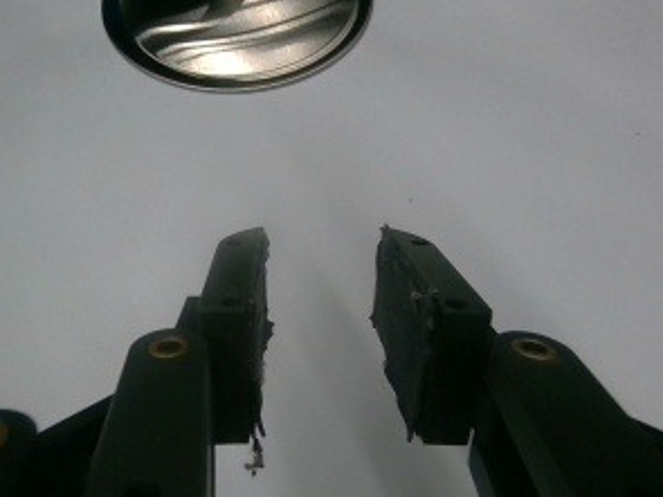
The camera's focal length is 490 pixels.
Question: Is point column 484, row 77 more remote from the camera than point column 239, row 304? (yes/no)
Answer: yes

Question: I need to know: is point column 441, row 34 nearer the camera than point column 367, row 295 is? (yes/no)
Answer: no

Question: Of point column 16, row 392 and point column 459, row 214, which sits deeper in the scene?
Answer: point column 459, row 214

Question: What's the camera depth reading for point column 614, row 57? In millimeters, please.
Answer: 262 mm

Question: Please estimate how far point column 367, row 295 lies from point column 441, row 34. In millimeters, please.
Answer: 153 mm

